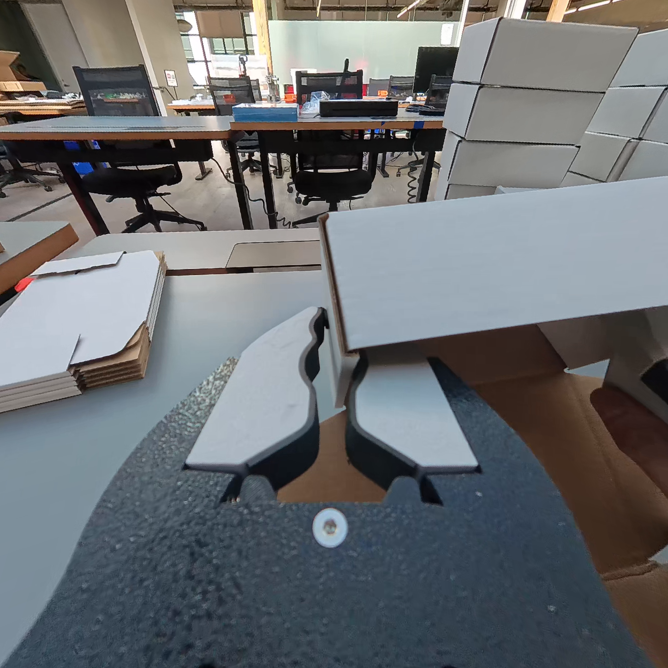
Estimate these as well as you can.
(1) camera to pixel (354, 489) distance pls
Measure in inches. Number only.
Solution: 7.8
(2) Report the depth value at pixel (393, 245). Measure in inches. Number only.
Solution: 3.7
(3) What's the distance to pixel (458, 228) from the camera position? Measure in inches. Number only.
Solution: 3.9
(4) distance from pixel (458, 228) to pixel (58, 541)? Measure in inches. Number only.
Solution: 11.2
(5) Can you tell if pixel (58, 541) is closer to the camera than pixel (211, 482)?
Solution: no
